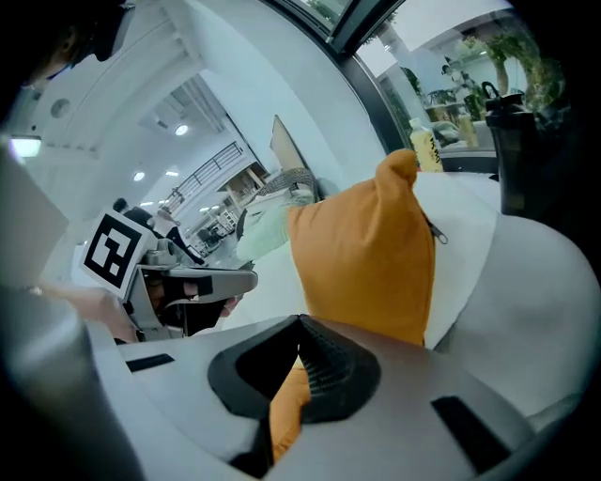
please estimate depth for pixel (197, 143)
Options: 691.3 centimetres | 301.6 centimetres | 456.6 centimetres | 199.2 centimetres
456.6 centimetres

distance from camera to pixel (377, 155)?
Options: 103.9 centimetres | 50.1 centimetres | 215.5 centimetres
50.1 centimetres

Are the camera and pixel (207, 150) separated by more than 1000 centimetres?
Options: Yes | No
No

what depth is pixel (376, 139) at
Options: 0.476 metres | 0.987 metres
0.476 metres

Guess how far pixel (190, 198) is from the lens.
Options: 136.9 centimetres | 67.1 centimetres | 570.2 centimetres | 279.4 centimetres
570.2 centimetres

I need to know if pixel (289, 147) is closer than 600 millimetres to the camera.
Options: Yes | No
No

